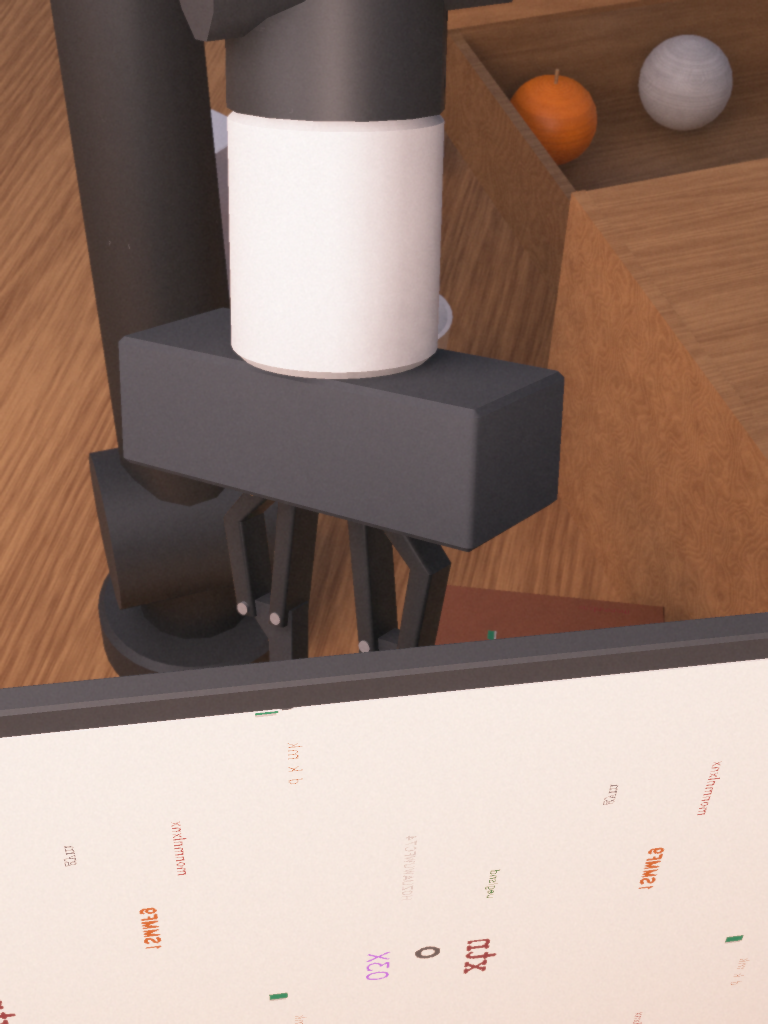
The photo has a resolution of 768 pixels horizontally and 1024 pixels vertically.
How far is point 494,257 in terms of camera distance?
1232 millimetres

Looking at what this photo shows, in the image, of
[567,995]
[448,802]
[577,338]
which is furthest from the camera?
[577,338]

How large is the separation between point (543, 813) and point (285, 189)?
200 millimetres

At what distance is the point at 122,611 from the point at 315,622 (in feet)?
0.395

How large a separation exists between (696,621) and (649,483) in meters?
0.537

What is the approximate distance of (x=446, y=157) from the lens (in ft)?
4.353

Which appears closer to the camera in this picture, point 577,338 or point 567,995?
point 567,995

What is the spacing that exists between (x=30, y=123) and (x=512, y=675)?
3.581 ft

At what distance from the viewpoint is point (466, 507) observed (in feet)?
1.565

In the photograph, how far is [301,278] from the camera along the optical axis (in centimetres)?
48.3

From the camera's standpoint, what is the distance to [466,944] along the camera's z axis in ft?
1.523

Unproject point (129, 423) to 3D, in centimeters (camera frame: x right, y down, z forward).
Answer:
(-8.9, -3.1, 54.9)

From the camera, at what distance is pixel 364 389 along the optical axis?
0.488 metres

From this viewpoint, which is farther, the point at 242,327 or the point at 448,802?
the point at 242,327

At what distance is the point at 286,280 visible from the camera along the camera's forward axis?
485mm

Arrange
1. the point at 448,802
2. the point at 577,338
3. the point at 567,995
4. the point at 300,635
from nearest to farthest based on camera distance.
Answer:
the point at 448,802, the point at 567,995, the point at 300,635, the point at 577,338

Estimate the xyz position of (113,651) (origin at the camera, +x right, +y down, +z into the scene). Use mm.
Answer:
(-158, 81, 917)

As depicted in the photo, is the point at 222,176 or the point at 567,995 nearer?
the point at 567,995

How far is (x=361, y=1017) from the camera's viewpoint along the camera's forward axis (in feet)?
1.600

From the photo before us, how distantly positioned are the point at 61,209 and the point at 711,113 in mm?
512

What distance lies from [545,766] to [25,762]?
0.426 feet

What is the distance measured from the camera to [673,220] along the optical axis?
35.74 inches

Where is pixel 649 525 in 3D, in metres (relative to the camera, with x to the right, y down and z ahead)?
(0.156, 0.008, 0.922)
